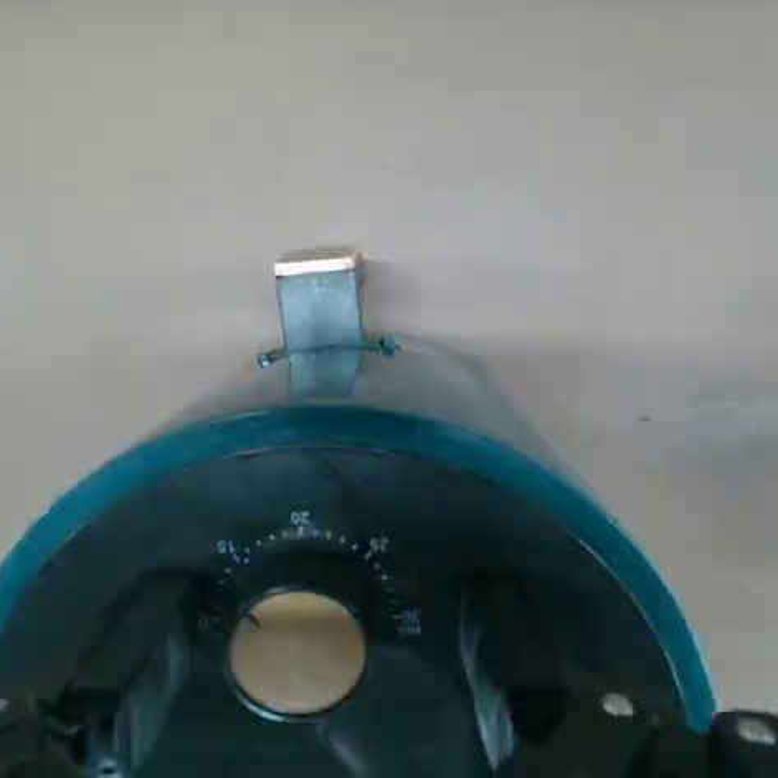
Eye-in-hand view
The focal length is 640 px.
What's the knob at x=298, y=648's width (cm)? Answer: About 3.1 cm.
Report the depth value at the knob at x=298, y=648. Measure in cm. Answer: About 14.2 cm.
